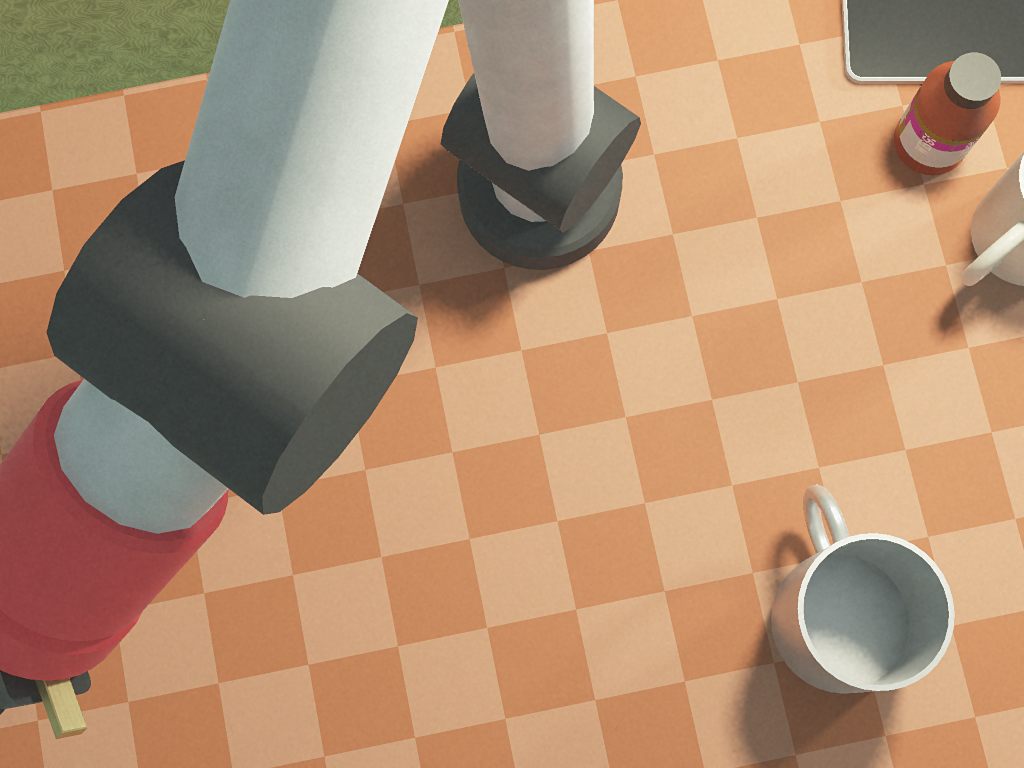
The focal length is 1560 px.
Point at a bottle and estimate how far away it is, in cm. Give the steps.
Location: (949, 114)
Edges: (917, 91), (982, 134)
Span in the image = sqrt((982 - 917)^2 + (134 - 91)^2) = 78 px
True span: about 4.6 cm
Depth = focal length * true span / span in the image = 1560 * 4.6 / 78 = 92.0 cm
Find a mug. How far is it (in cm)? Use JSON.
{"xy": [1002, 226], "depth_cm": 93.7}
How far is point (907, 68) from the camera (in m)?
1.009
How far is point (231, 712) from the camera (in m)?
0.935
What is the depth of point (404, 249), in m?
0.995
